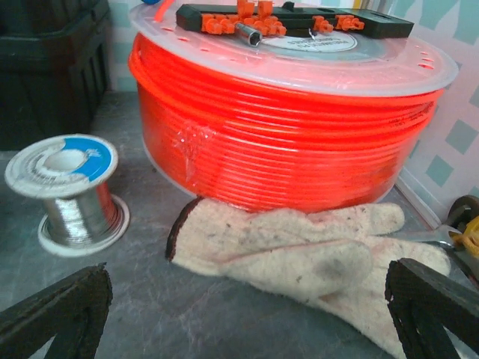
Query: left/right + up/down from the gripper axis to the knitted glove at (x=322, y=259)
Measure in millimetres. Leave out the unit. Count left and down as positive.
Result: (-56, 64)
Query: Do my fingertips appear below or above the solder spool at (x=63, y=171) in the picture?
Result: below
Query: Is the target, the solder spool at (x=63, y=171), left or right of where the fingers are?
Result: left
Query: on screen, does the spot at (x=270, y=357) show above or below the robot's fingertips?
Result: below
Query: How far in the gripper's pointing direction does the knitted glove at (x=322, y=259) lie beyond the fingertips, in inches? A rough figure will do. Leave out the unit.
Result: 3
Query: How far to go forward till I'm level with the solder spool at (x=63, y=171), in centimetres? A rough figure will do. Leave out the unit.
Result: 10
